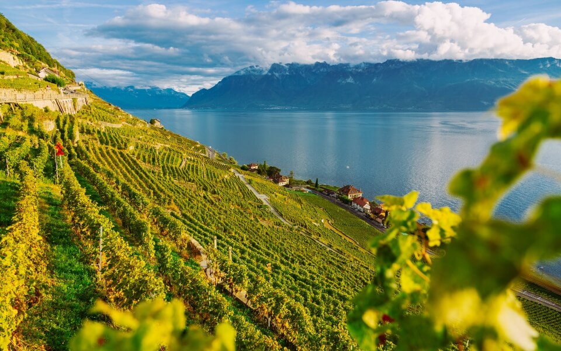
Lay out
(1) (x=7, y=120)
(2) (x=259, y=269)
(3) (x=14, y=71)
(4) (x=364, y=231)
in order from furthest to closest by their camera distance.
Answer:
(4) (x=364, y=231)
(3) (x=14, y=71)
(1) (x=7, y=120)
(2) (x=259, y=269)

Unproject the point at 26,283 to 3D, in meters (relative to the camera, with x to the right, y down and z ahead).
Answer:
(-8.25, 3.50, 9.95)

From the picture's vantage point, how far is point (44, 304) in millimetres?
9977

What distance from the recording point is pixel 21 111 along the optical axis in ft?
104

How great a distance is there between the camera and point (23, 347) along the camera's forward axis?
814 cm

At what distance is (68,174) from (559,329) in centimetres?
5151

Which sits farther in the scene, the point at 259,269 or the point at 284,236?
the point at 284,236

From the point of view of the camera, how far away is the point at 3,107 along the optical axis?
29312 millimetres

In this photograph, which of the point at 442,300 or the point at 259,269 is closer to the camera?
the point at 442,300

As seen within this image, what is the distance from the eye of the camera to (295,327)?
13.9 m

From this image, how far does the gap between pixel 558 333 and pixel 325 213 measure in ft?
126

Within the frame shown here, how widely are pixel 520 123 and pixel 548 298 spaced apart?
54932mm

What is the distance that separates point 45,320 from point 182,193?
2780 centimetres

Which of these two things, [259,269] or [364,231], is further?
[364,231]

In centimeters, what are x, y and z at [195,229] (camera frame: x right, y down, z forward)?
(-735, 462, 2647)

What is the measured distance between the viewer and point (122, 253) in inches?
508

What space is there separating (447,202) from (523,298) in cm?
3235

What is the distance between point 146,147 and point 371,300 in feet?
190

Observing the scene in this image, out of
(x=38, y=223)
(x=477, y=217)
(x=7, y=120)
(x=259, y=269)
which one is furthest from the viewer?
(x=7, y=120)

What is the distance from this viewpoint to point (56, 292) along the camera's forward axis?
10.7 m

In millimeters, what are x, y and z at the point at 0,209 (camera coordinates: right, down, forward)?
(-13633, 1667, 14922)

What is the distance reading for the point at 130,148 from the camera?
4712 centimetres

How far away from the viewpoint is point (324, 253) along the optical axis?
3688cm
